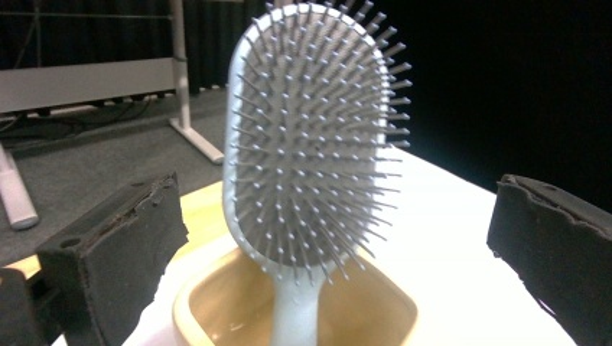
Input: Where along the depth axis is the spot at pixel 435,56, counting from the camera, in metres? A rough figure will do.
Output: 0.77m.
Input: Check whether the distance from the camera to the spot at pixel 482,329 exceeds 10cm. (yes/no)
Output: Yes.
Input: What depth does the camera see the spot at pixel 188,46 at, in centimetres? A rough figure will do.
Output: 184cm.
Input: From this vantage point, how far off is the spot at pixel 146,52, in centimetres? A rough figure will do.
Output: 145cm.
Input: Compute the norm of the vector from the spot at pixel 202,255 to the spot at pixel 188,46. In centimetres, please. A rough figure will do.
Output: 187cm.
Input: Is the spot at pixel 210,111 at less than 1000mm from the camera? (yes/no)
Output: No.
